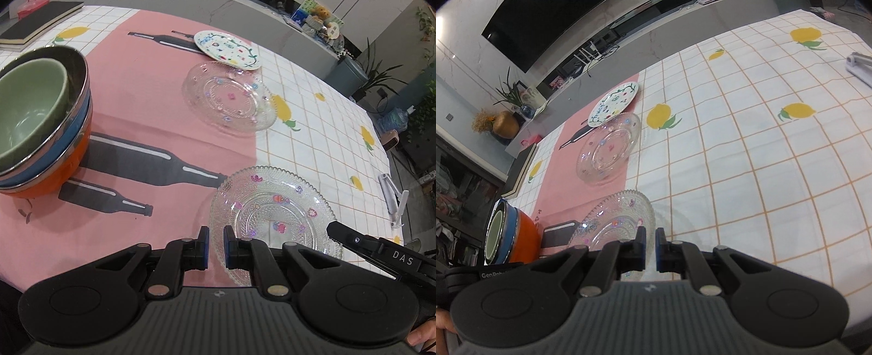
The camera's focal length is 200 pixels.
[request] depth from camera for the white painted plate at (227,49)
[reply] About 361 mm from the camera.
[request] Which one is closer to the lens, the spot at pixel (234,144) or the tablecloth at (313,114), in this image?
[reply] That would be the spot at pixel (234,144).
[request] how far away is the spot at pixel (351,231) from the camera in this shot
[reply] I'd estimate 172 mm.
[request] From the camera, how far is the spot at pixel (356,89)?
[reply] About 1222 mm from the camera.
